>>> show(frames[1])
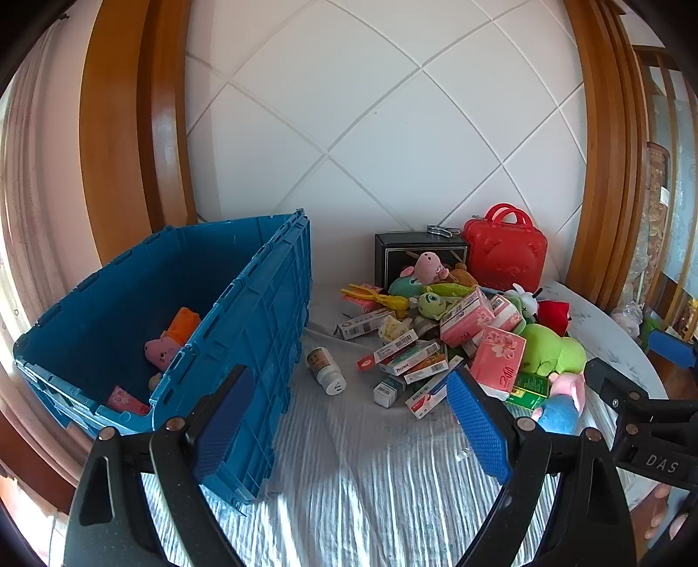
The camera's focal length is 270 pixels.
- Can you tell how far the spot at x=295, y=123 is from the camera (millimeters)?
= 654
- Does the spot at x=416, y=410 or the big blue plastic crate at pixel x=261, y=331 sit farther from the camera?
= spot at x=416, y=410
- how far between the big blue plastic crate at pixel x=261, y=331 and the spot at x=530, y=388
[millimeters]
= 487
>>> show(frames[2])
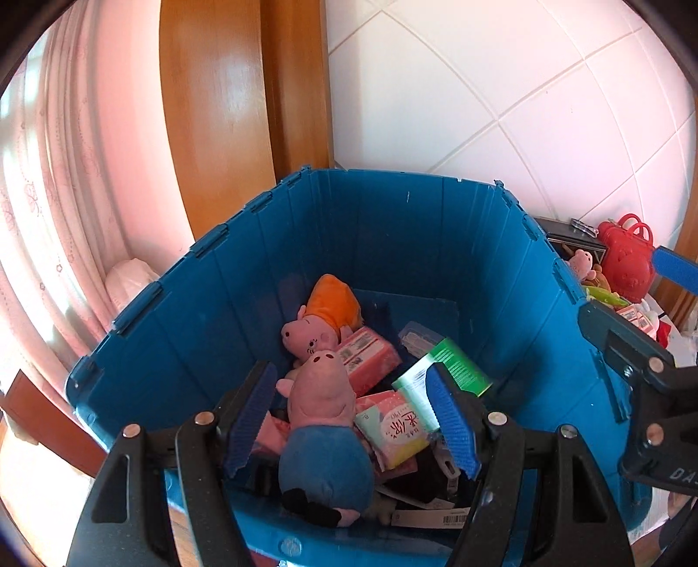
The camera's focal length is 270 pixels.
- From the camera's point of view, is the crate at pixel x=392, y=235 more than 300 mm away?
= Yep.
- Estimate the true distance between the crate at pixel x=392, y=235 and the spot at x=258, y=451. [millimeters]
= 473
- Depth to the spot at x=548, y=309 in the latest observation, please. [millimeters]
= 214
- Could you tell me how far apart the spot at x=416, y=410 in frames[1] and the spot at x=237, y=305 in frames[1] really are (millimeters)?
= 349
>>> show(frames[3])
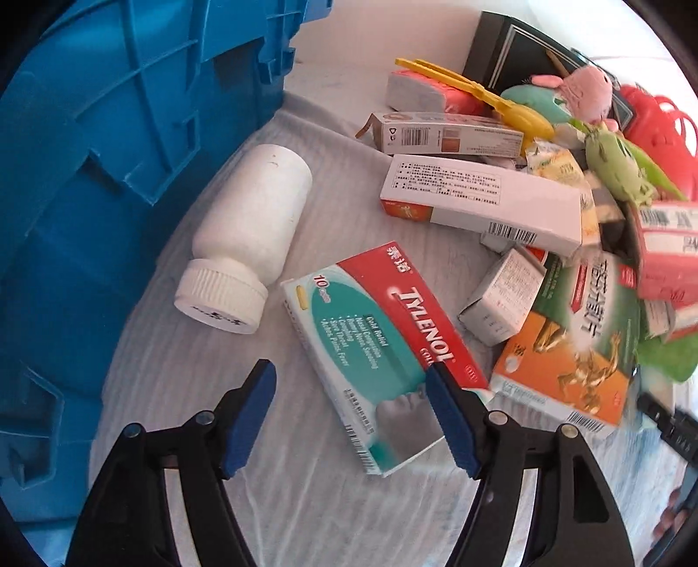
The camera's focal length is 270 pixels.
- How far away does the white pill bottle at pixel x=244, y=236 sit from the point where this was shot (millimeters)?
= 108
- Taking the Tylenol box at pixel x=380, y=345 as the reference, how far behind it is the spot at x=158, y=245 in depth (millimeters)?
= 23
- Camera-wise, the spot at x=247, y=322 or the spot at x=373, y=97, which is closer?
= spot at x=247, y=322
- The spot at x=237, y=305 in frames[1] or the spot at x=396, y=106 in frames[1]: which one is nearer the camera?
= spot at x=237, y=305 in frames[1]
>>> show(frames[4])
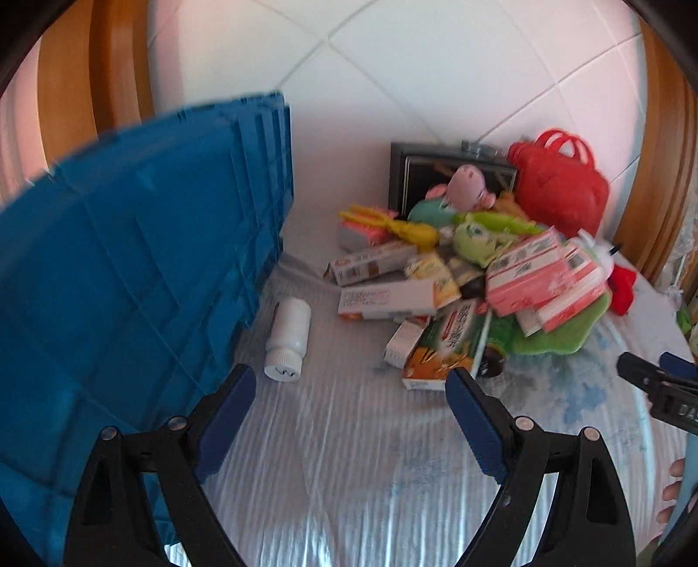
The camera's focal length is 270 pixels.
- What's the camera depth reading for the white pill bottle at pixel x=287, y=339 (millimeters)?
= 302
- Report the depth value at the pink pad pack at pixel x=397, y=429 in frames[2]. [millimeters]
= 250
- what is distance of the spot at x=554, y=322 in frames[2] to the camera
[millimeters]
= 200
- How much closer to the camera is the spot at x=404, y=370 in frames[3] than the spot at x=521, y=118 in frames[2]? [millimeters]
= 361
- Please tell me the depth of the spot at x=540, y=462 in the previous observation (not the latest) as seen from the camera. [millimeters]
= 57
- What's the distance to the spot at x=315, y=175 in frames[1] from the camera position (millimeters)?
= 739
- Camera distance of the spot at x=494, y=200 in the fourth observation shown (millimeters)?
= 424
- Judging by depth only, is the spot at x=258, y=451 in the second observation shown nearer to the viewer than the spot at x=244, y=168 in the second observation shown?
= Yep.
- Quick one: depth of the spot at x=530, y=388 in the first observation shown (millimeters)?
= 410
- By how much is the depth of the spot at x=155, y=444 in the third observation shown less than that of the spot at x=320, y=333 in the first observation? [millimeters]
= 615
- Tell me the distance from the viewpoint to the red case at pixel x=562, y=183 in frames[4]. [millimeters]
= 418
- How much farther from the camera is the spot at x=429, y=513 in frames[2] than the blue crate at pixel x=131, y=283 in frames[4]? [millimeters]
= 103
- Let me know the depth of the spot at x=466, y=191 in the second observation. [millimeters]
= 467
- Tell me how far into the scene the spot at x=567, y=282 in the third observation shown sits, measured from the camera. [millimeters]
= 129
